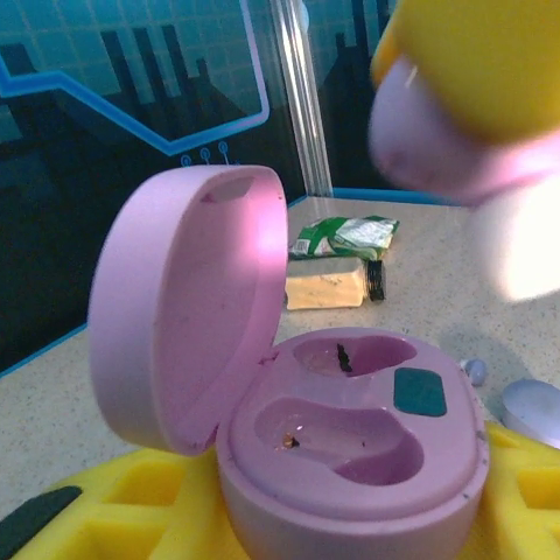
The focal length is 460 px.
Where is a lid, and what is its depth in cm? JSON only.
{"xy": [186, 303], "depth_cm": 6.8}
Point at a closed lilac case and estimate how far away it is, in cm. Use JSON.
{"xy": [547, 414], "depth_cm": 28.2}
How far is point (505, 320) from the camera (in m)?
0.417
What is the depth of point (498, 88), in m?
0.036
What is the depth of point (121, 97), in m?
0.556
